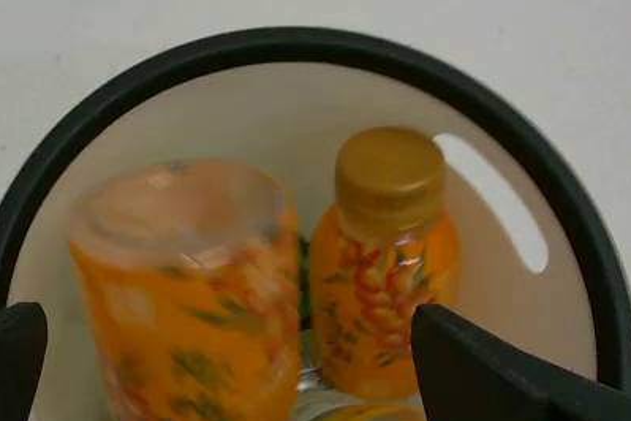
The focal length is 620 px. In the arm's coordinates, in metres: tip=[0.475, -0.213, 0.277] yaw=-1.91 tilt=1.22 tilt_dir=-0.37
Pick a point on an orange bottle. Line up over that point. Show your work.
Orange bottle: pixel (385, 249)
Spot straight below the gripper: (210, 406)
Error right in the image ≈ 0.060 m
Error up in the image ≈ 0.039 m
Image right, in the arm's axes = (cos(yaw), sin(yaw)) = (cos(-1.91), sin(-1.91)) = (-0.333, -0.943)
Image up, in the arm's axes = (-sin(yaw), cos(yaw)) = (0.943, -0.333)
Move = error right · image right + error up · image up = 0.060 · (-0.333, -0.943) + 0.039 · (0.943, -0.333) = (0.017, -0.070) m
New position = tip + move = (0.475, -0.213) + (0.017, -0.070) = (0.492, -0.283) m
Length of the move = √(0.017² + (-0.070)²) = 0.072 m
Lined up before the move (within 0.02 m)? 0.072 ≥ 0.02, so no
